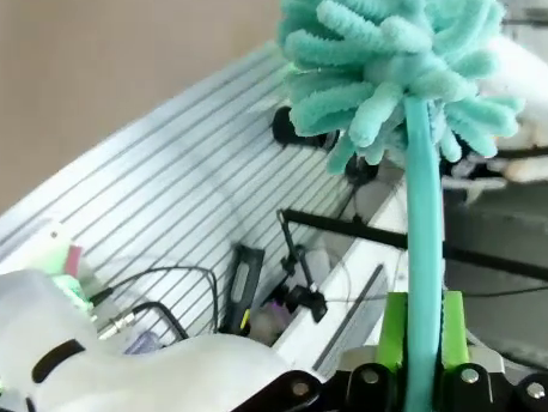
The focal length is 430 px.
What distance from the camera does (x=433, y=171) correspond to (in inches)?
5.16

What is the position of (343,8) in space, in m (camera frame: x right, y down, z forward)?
(0.023, -0.064, 0.129)

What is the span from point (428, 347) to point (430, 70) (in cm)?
8.7

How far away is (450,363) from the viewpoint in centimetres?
10.7

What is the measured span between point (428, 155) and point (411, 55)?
0.110 feet

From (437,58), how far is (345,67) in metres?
0.033

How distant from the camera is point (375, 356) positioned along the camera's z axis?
0.385 ft

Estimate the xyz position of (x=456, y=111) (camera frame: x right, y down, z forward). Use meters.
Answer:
(0.068, -0.035, 0.149)

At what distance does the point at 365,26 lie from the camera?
0.430 feet

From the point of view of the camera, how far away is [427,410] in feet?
0.364

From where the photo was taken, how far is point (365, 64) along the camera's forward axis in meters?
0.143

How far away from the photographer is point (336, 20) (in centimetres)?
13.0

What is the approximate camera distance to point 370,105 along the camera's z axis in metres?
0.133

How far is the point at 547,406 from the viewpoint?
0.084 metres

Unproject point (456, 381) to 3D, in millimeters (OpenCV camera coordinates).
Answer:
(47, 44, 96)
